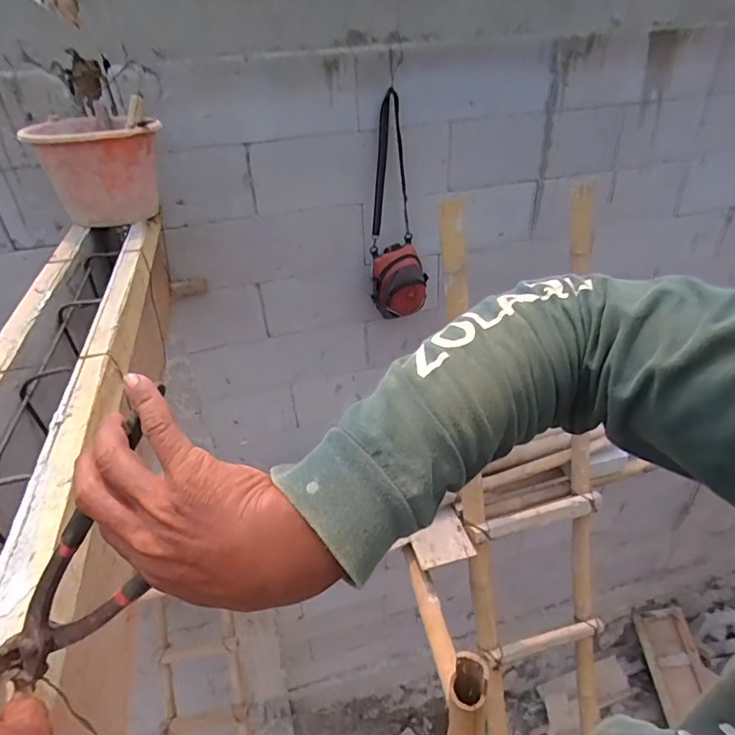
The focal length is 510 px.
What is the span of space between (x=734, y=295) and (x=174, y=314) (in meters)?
1.589

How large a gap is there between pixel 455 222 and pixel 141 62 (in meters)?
0.909

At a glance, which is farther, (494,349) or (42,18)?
(42,18)

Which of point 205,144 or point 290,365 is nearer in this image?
point 205,144

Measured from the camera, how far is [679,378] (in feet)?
0.830

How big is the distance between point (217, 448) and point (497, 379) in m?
1.757

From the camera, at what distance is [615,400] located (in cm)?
27.5

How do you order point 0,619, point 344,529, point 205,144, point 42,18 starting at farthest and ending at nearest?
point 205,144 → point 42,18 → point 0,619 → point 344,529

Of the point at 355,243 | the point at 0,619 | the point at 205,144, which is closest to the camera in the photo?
the point at 0,619

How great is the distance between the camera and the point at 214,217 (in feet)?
4.870

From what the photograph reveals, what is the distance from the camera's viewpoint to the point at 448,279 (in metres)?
1.432

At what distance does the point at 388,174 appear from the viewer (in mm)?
1587

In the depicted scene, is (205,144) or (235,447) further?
(235,447)

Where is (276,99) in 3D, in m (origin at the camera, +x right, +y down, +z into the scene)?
(-0.251, -0.737, 1.406)

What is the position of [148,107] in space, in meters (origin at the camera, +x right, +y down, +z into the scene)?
(-0.561, -0.668, 1.309)

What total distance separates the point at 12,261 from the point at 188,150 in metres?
0.573

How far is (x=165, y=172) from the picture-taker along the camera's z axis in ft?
4.548

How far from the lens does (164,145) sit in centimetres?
137.5

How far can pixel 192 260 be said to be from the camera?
1544mm

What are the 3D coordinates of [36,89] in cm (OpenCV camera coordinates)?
(-78.4, -65.8, 120.9)

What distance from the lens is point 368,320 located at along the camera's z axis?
1.830 metres

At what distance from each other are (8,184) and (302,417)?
1149 millimetres

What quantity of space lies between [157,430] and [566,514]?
1674 mm
